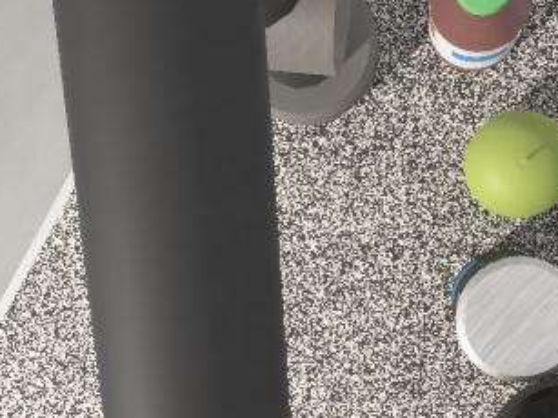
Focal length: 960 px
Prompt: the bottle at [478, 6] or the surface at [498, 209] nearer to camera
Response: the bottle at [478, 6]

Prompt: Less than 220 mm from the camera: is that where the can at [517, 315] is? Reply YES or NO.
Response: NO

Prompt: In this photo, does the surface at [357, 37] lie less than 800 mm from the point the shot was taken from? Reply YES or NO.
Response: YES

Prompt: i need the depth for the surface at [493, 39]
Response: about 525 mm

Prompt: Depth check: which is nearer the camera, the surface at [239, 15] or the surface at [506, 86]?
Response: the surface at [239, 15]

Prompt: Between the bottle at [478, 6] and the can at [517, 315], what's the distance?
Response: about 158 mm

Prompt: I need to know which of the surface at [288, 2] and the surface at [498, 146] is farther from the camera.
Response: the surface at [498, 146]

